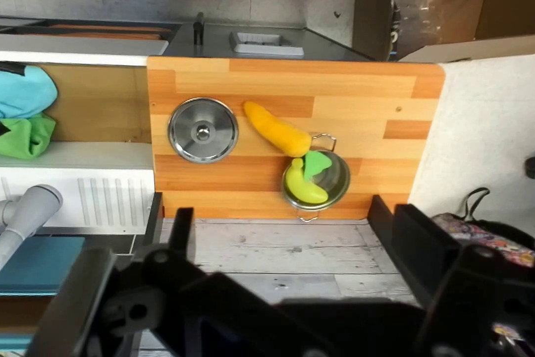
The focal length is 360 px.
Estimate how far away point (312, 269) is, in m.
0.502
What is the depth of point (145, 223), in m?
0.585
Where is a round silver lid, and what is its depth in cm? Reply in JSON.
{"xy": [213, 117], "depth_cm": 48.9}
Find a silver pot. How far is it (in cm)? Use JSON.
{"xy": [338, 174], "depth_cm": 51.9}
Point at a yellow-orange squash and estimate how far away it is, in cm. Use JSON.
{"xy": [277, 130], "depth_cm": 46.6}
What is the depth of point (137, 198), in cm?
56.3
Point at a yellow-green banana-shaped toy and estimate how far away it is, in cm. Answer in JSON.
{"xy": [305, 187], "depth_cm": 50.8}
